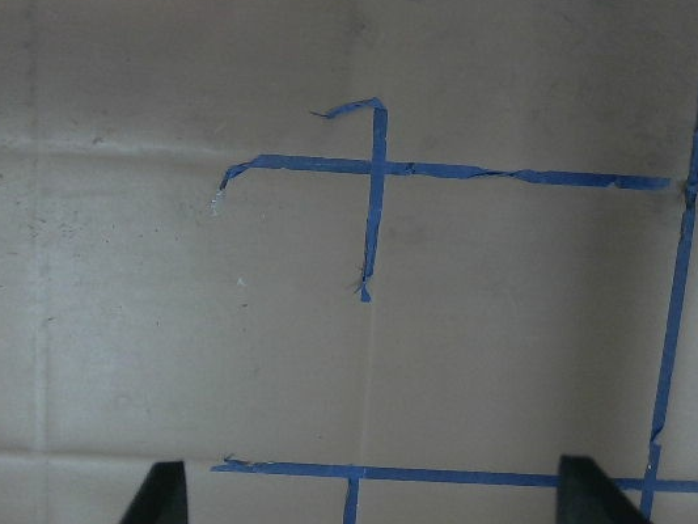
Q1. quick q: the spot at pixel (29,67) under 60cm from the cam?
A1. yes

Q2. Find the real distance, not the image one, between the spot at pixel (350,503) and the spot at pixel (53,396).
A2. about 25.0cm

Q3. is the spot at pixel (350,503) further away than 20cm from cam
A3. yes

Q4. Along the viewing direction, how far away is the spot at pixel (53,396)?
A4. about 46.7cm

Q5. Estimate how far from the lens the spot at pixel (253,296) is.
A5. about 46.4cm

